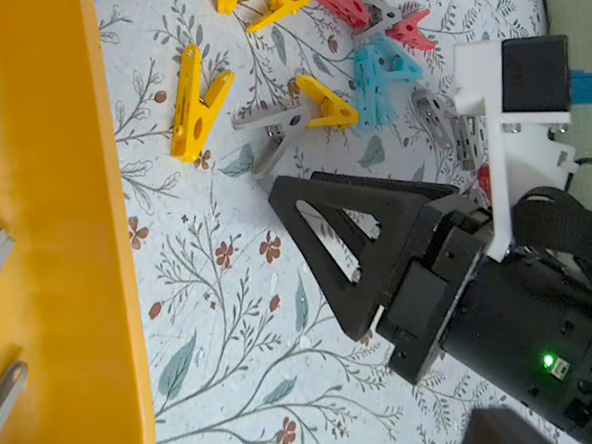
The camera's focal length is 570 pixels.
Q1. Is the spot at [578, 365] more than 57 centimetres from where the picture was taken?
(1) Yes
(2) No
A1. 2

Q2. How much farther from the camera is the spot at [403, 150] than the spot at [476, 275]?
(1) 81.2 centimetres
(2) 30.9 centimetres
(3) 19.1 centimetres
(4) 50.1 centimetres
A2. 3

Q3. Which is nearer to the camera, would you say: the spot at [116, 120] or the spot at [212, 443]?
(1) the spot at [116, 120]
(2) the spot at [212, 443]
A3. 1

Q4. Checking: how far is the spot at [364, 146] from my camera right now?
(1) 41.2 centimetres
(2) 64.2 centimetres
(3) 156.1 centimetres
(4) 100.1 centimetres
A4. 1

